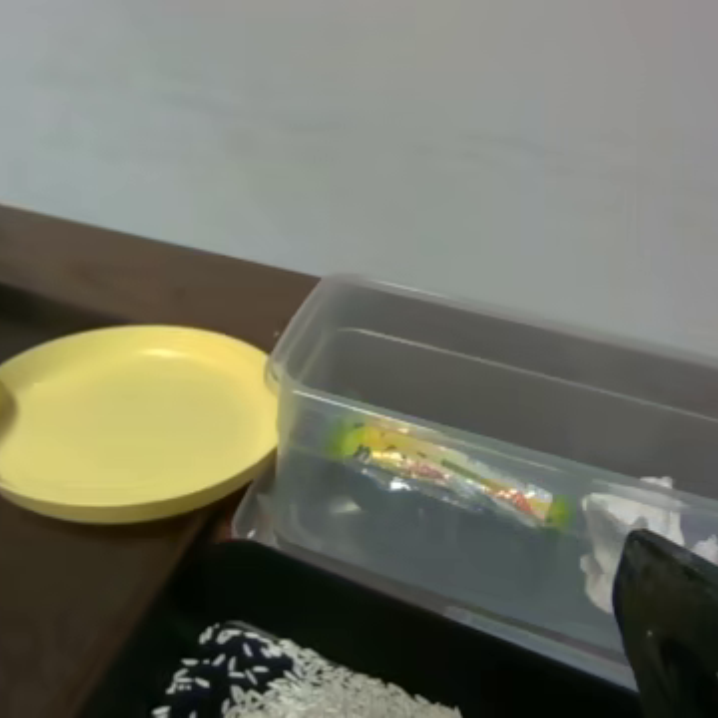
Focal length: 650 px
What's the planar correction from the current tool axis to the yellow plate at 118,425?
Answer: Left by 10.0 centimeters, down by 12.6 centimeters
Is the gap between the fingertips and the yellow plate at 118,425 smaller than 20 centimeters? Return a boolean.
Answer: False
